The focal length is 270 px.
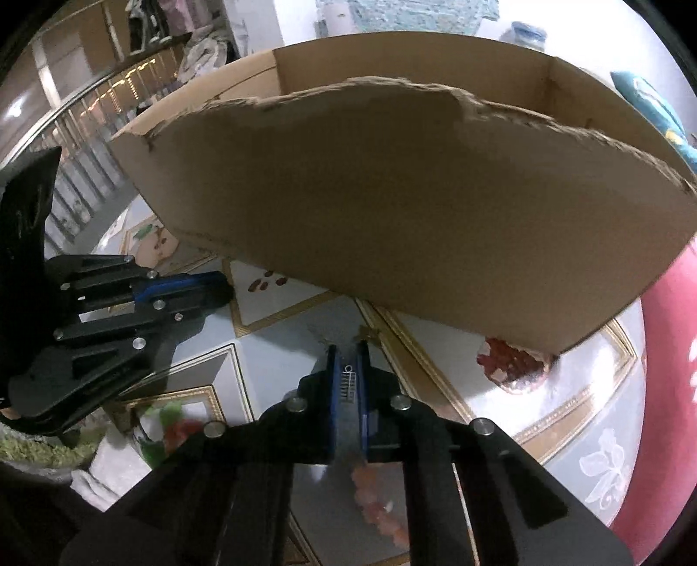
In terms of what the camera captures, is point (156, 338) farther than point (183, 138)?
Yes

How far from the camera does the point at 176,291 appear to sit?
5.08 inches

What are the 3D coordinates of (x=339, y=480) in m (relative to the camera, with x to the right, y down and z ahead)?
(-0.003, 0.086, 0.097)

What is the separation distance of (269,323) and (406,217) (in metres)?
0.100

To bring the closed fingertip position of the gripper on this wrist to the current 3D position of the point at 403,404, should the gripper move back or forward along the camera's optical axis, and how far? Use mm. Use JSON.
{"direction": "back", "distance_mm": 53}

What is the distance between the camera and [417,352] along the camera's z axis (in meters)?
0.125

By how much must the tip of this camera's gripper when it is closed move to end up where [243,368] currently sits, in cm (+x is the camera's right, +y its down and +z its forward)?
(-5.6, 0.7, 0.4)

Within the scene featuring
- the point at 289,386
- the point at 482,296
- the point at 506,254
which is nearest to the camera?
the point at 506,254

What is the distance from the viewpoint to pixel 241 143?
0.250 feet

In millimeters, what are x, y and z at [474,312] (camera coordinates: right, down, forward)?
(57, 11, 109)

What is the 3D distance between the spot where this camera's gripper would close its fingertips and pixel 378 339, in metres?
0.019

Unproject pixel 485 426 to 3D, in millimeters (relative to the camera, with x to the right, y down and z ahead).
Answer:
(41, 41, 63)

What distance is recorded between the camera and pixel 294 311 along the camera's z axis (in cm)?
14.8

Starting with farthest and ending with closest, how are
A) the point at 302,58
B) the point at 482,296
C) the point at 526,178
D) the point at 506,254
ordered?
the point at 302,58, the point at 482,296, the point at 506,254, the point at 526,178

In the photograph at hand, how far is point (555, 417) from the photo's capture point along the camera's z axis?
0.298 feet

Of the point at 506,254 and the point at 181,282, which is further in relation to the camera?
the point at 181,282

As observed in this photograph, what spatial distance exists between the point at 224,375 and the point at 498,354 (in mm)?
146

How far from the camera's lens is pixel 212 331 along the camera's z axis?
0.148 meters

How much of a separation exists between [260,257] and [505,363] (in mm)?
148

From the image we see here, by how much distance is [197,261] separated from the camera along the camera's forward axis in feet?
0.604

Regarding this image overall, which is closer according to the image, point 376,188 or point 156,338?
point 376,188

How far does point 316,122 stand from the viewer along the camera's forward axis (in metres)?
0.061

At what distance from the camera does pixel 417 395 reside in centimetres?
11.4

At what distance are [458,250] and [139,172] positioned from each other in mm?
182

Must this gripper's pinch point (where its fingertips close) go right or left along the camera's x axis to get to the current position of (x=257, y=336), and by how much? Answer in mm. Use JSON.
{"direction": "left", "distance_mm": 50}

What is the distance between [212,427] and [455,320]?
4.39 inches
